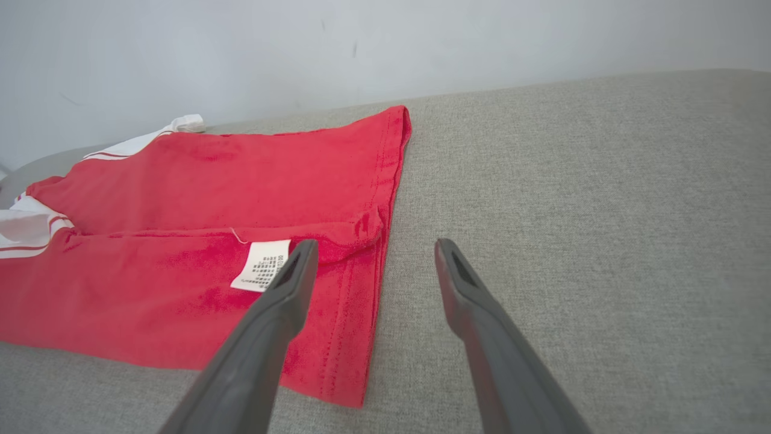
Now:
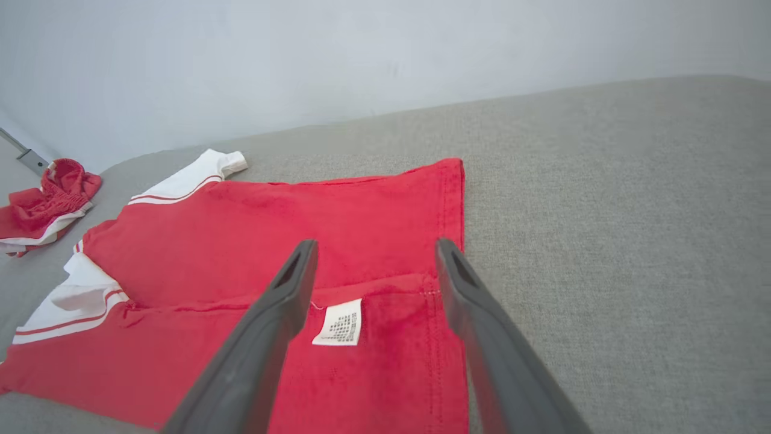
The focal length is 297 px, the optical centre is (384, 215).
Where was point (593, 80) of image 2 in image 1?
[592, 67]
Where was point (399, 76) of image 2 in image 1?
[360, 56]
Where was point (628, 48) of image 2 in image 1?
[637, 29]
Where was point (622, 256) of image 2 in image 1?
[656, 379]
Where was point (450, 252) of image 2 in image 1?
on the gripper
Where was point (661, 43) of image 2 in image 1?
[676, 25]
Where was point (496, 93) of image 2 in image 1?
[477, 80]
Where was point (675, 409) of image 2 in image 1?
out of view
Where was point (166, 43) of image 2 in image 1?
[70, 13]
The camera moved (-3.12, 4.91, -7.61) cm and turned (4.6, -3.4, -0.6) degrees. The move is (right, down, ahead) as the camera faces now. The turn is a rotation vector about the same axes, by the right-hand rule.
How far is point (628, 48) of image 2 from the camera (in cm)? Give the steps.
In image 1: (637, 29)
Lens distortion: too large to triangulate
Depth ≈ 38.9 cm
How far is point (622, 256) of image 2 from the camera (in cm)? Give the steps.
In image 1: (656, 379)
Lens distortion: too large to triangulate
Depth ≈ 17.5 cm
